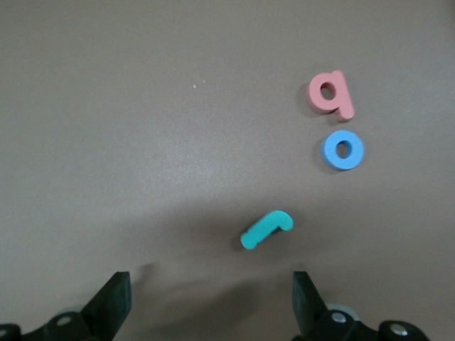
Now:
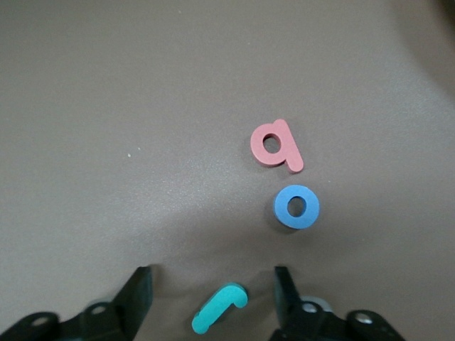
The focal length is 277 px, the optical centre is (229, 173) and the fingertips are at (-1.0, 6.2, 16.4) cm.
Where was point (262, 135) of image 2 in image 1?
[320, 83]
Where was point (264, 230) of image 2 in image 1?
[311, 169]
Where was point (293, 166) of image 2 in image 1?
[344, 114]
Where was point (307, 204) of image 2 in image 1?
[353, 149]
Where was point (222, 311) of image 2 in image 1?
[270, 232]
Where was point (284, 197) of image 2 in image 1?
[333, 140]
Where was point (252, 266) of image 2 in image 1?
[296, 198]
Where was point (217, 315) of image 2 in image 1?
[265, 234]
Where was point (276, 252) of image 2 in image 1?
[320, 189]
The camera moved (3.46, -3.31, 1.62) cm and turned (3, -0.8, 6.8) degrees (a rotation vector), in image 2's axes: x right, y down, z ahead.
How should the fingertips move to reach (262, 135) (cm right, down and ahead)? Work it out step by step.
Match in image 1: (320, 83)
Lens distortion: small
Corrected for the turn = (320, 83) rotated by (-3, 0.8, -6.8) degrees = (312, 88)
Disparity in x = 312 − 262 = 50 px
Pixels from centre = 312 − 229 = 83 px
Depth = (focal length × move right − pixels from centre × move ahead) / disparity = (277 × 3.46 − 83 × 1.62) / 50 = (958.42 − 134.46) / 50 = 823.96 / 50 = 16.5 cm
Right of the camera = (x − centre x) × depth / focal length = (262 − 229) × 16.5 / 277 = 2.0 cm
Down from the camera = (y − centre y) × depth / focal length = (135 − 173) × 16.5 / 277 = -2.3 cm
Offset = (right, down, depth) − fingertips = (2.0, -2.3, 16.5) − (-1.0, 6.2, 16.4) = (3.0, -8.5, 0.1) cm
Between the fingers? no
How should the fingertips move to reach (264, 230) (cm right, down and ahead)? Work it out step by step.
Match in image 1: (311, 169)
Lens distortion: small
Corrected for the turn = (311, 169) rotated by (-3, 0.8, -6.8) degrees = (315, 174)
Disparity in y = 174 − 230 = -56 px
Pixels from centre = 174 − 173 = 1 px
Depth = (focal length × move down − pixels from centre × move ahead) / disparity = (277 × (-3.31) − 1 × 1.62) / (-56) = (-916.87 − 1.62) / (-56) = -918.49 / (-56) = 16.4 cm
Right of the camera = (x − centre x) × depth / focal length = (264 − 229) × 16.4 / 277 = 2.1 cm
Down from the camera = (y − centre y) × depth / focal length = (230 − 173) × 16.4 / 277 = 3.4 cm
Offset = (right, down, depth) − fingertips = (2.1, 3.4, 16.4) − (-1.0, 6.2, 16.4) = (3.1, -2.8, 0.0) cm
Between the fingers? no
